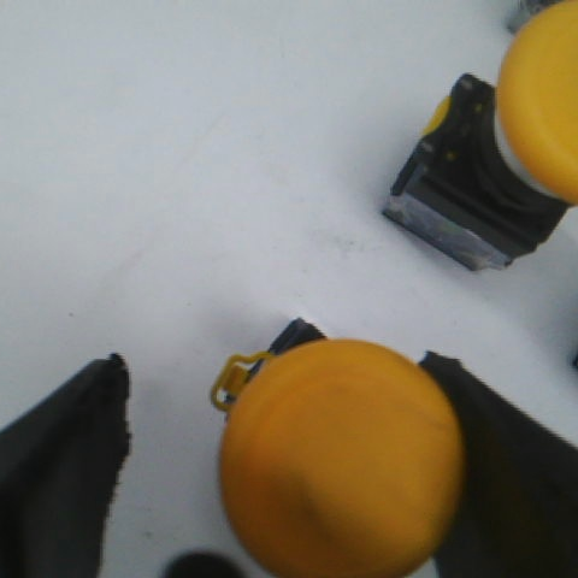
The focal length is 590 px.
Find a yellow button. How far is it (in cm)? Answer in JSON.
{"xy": [343, 456], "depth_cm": 9.1}
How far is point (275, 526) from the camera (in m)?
0.091
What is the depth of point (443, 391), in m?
0.110
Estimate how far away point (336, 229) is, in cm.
17.0
